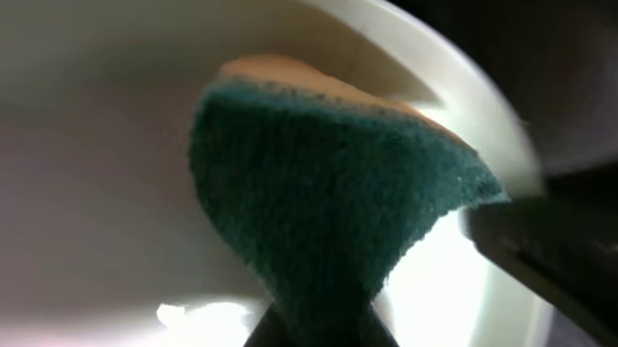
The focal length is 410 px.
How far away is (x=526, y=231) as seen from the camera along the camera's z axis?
101mm

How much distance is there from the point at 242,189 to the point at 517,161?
9.0cm

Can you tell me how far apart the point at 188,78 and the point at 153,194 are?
0.030 metres

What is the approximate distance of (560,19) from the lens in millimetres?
114

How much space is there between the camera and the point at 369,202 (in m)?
0.077

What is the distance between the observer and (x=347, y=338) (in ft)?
0.246

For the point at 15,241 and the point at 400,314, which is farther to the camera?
the point at 400,314

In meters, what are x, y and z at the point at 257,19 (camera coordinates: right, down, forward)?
(-0.012, -0.035, 0.092)

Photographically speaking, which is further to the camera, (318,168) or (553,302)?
(553,302)

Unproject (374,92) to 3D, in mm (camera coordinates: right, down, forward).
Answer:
(17, -21, 106)

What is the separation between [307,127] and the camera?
0.075 metres

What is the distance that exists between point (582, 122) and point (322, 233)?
0.345ft

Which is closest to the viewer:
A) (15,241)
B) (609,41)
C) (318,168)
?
(318,168)

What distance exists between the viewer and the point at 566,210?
0.087 meters

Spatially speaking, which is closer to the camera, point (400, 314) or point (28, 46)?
point (28, 46)

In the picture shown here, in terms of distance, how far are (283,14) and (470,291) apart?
0.110 meters

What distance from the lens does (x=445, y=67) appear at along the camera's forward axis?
0.357ft

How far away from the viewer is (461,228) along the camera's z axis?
0.413 ft

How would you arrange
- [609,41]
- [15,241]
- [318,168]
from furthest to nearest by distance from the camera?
[609,41], [15,241], [318,168]

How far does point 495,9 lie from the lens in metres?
0.106

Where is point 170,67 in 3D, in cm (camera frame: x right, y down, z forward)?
(-3.1, -2.4, 9.2)
